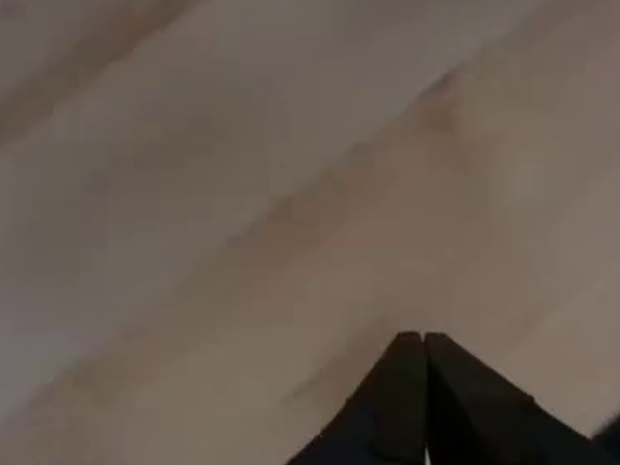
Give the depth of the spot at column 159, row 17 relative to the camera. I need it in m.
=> About 0.119 m.
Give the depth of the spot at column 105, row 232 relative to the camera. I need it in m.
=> About 0.130 m.
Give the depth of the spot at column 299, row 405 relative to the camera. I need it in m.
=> About 0.157 m.
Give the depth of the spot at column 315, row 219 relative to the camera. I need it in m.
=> About 0.141 m.
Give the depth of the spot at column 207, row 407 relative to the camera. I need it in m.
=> About 0.151 m.
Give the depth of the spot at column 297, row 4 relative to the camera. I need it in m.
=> About 0.124 m.
